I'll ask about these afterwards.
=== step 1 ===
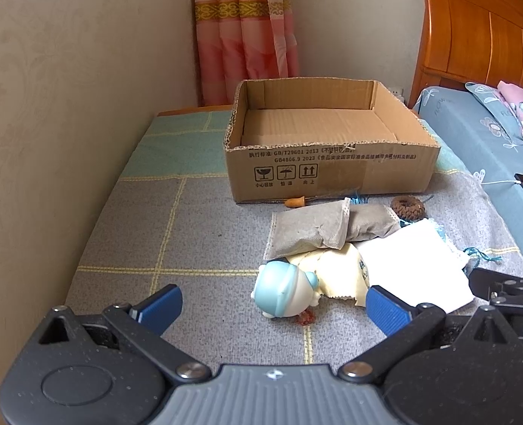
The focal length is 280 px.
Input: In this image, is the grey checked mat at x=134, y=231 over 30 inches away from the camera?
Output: nope
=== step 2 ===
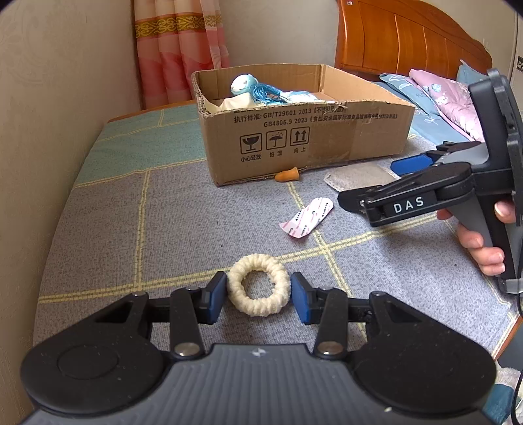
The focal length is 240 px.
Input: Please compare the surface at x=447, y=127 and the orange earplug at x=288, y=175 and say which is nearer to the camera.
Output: the orange earplug at x=288, y=175
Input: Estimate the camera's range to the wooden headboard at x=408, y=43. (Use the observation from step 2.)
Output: 35.8 inches
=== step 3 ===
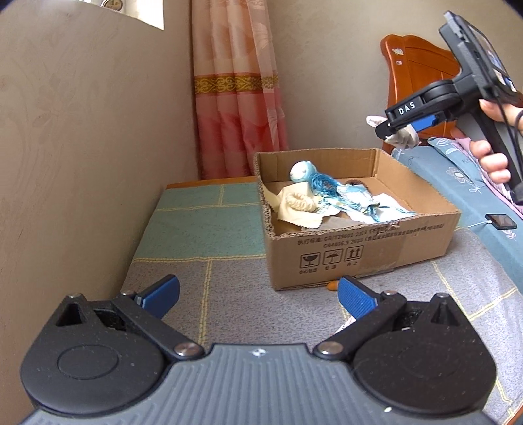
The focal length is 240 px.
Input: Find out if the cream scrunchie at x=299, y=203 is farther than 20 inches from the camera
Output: nope
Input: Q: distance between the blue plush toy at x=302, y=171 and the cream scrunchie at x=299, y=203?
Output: 3.4 inches
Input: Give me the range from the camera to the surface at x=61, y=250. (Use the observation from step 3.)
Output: 6.9 inches
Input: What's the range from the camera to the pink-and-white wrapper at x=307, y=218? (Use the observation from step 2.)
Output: 8.1 inches
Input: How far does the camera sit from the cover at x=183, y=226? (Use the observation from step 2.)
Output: 8.0 inches
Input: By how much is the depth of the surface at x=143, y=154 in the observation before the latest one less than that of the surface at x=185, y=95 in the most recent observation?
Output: 14.6 inches
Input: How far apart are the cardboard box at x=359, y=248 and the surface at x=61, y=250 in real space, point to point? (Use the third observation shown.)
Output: 11.8 inches
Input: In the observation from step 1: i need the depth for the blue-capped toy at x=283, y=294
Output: 8.2 inches
